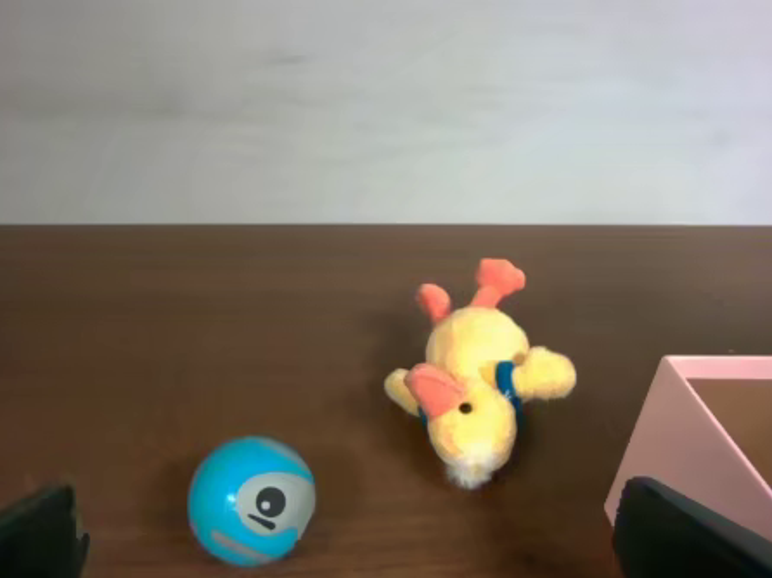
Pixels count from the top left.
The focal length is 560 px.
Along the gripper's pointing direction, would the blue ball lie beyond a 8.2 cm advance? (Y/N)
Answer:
Y
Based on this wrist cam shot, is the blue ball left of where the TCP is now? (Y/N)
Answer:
Y
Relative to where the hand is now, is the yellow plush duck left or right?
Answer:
right
